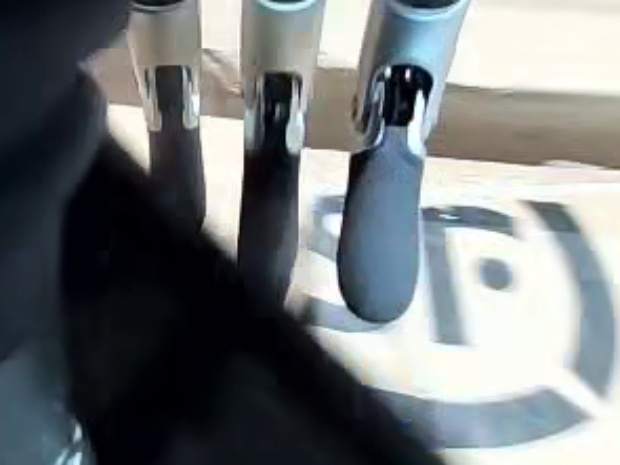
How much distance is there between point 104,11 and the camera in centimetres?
7.2

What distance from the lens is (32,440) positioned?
2.82 inches

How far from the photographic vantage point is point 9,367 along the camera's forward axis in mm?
59

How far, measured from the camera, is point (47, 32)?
0.069 metres

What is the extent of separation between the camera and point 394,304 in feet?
0.354

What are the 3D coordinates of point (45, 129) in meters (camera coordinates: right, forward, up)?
(-0.033, 0.075, 0.013)

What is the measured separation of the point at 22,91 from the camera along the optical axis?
70 mm

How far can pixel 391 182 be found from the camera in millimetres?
116

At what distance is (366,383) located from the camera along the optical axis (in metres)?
0.111

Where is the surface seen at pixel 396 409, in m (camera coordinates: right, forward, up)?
(0.014, 0.108, -0.030)

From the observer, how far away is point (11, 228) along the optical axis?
0.078 metres
